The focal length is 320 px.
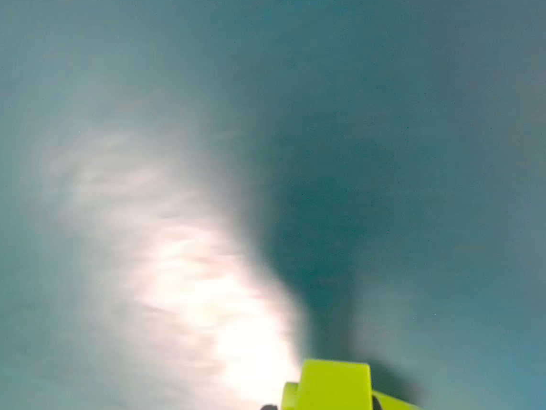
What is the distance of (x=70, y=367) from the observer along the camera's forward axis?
140 mm

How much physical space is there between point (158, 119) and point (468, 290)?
13.7cm

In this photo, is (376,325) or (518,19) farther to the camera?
(376,325)

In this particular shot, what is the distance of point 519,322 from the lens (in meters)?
0.130

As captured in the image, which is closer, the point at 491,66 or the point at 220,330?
the point at 491,66

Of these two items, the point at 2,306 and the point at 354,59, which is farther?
the point at 2,306

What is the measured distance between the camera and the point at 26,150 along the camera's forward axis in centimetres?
12.0

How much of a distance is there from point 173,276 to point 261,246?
3.6 centimetres

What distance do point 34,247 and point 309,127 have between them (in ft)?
0.354

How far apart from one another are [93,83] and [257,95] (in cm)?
5.2

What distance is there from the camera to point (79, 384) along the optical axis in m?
0.142

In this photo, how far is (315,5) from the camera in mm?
106

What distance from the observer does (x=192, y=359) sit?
0.138 metres

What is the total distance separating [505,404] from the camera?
14.1 cm

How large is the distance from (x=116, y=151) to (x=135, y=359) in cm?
8.0

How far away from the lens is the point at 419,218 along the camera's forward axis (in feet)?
0.396

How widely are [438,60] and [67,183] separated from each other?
0.135 metres

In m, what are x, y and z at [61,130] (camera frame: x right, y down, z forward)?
(-0.069, -0.023, 0.118)

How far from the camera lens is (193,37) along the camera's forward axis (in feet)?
0.359

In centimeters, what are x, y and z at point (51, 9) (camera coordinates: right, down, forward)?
(-6.5, -5.5, 10.9)

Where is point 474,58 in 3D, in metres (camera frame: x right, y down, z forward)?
(0.071, -0.048, 0.106)
